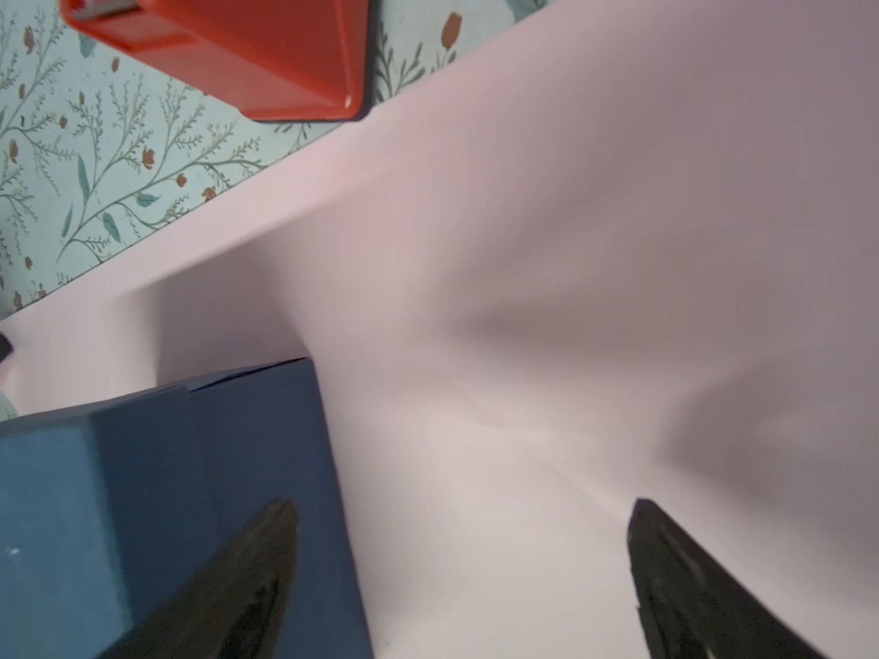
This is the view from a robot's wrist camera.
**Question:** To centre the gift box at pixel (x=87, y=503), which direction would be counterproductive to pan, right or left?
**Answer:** Right

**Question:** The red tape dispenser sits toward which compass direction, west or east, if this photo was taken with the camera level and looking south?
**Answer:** East

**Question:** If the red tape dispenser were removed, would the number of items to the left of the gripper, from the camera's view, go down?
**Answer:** Yes

